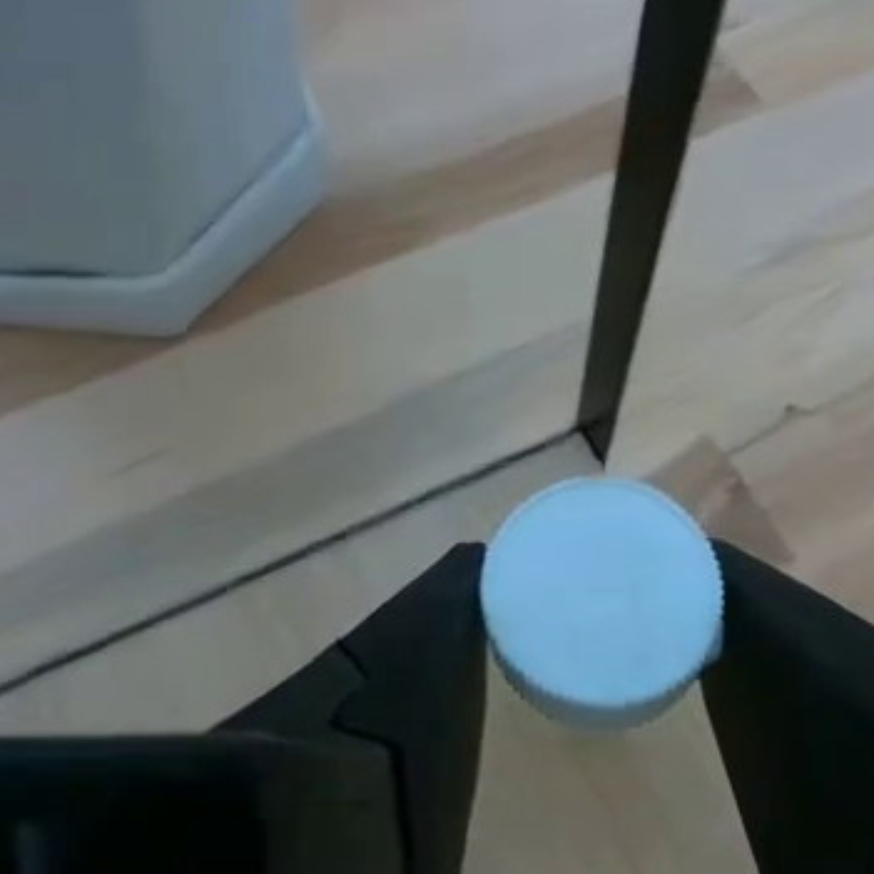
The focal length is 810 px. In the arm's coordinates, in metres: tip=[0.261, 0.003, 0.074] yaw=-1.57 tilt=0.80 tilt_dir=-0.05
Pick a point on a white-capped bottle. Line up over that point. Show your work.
White-capped bottle: at (601, 601)
Going straight down, the gripper lands at: (588, 578)
Error right in the picture: about -0.002 m
Error up in the picture: about -0.008 m
Picture right, in the arm's axes = (cos(yaw), sin(yaw)) = (cos(-1.57), sin(-1.57)) = (0.001, -1.000)
Picture up, in the arm's axes = (-sin(yaw), cos(yaw)) = (1.000, 0.001)
Move = error right * picture right + error up * picture up = -0.002 * (0.001, -1.000) + (-0.008) * (1.000, 0.001) = (-0.008, 0.002) m
New position = tip + move = (0.261, 0.003) + (-0.008, 0.002) = (0.253, 0.005) m
Distance to move = sqrt((-0.008)^2 + 0.002^2) = 0.008 m
Lined up already (within 0.02 m)? 0.008 < 0.02, so yes
